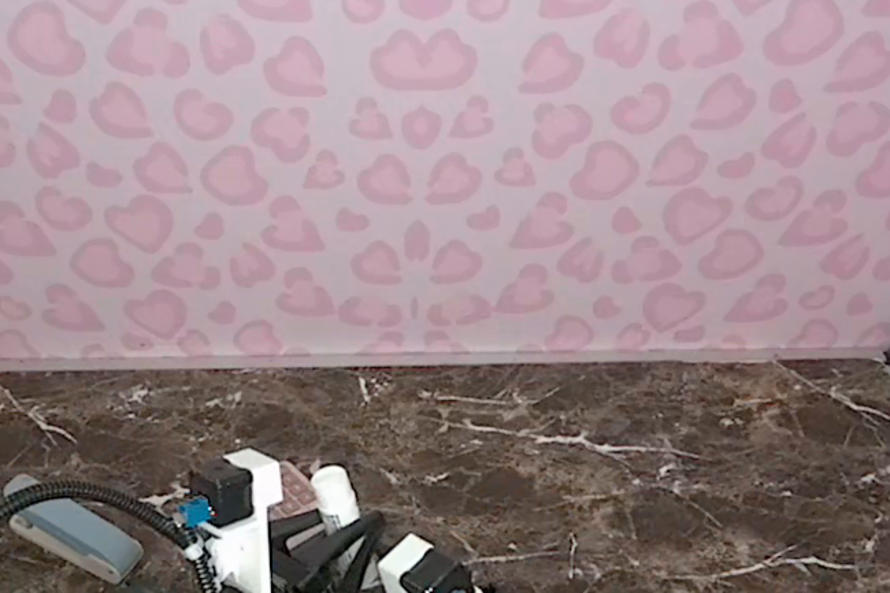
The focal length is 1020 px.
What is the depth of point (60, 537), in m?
1.034
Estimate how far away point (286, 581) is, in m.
0.624
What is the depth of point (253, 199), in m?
1.100
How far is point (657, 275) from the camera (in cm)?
117.9
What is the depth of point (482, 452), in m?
1.146
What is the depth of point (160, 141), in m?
1.042
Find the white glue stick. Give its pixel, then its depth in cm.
(337, 501), 66.4 cm
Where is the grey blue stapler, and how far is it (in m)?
(77, 532), 1.027 m
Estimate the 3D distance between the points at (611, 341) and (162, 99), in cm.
60.0
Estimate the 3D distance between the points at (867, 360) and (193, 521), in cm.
97.4
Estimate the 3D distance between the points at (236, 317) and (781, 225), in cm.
62.6
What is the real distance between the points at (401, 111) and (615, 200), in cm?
25.5
